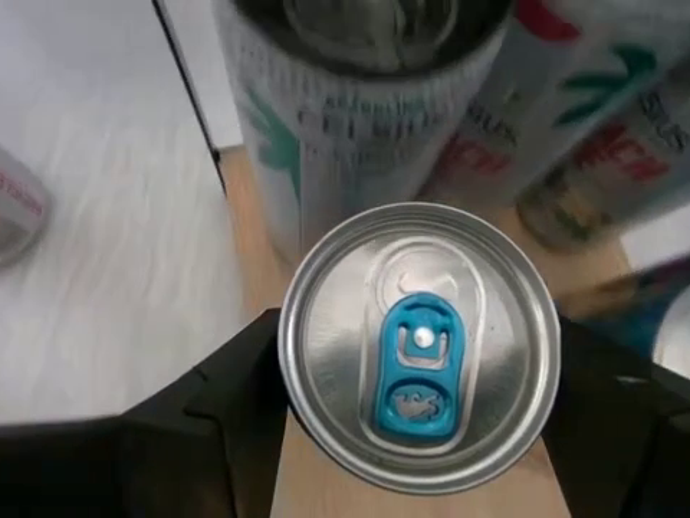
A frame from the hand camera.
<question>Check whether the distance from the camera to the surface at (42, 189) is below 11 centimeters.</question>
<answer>no</answer>
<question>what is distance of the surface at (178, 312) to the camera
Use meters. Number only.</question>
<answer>0.258</answer>
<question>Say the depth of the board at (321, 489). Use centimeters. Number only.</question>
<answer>20.1</answer>
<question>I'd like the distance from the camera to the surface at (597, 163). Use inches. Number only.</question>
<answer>6.8</answer>
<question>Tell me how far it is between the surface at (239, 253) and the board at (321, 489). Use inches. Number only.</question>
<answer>4.4</answer>
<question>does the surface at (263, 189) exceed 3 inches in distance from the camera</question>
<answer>yes</answer>
